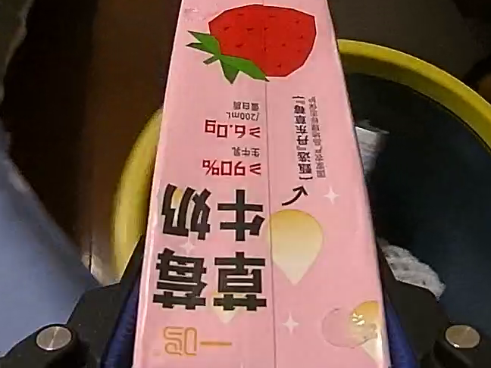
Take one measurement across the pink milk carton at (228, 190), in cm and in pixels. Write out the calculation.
Real span ≈ 4.9 cm
Endpoints: (151, 186), (367, 199)
Apparent span = √((367 − 151)² + (199 − 186)²) = 216 px
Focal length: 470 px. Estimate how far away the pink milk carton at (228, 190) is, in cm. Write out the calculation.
Depth = focal length × real span / apparent span = 470 × 4.9 / 216 = 10.7 cm
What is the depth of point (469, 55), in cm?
64.6
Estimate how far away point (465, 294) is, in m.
0.274
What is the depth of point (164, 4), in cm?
135.3
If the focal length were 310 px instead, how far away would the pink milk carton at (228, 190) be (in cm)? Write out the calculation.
Depth = focal length × real span / apparent span = 310 × 4.9 / 216 = 7.0 cm
